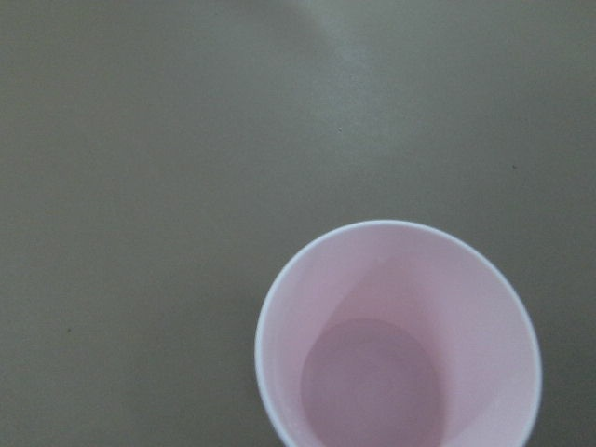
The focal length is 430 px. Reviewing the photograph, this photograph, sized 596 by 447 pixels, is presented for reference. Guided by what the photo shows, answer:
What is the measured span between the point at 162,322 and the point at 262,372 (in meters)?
0.099

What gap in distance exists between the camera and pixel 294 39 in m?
0.306

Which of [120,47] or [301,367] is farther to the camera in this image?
[120,47]

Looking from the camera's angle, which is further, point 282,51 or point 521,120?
point 282,51

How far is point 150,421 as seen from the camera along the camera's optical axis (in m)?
0.185

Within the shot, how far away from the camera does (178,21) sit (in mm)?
322

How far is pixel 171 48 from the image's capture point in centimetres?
30.6

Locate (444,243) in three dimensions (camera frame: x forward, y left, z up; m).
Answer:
(0.138, -0.047, -0.006)

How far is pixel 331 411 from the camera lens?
0.582 ft

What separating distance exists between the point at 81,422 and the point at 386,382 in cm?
13.2

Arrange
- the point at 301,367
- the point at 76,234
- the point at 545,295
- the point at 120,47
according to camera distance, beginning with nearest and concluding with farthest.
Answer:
1. the point at 301,367
2. the point at 545,295
3. the point at 76,234
4. the point at 120,47

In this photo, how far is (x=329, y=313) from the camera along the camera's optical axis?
18.1 cm

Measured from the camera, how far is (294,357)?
0.174 metres

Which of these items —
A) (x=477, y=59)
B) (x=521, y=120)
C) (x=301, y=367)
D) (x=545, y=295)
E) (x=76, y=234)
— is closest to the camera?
(x=301, y=367)

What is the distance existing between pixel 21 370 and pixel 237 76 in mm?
209

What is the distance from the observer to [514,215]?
0.228 meters

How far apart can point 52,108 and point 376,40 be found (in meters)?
0.222

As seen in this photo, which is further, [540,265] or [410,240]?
[540,265]

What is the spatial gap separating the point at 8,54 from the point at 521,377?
372 millimetres

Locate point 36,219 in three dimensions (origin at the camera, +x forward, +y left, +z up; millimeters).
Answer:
(239, 145, 4)

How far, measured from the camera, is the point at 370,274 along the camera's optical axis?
0.163 m

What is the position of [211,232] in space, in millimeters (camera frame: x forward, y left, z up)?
(231, 46, -3)

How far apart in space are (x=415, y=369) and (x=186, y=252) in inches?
4.90
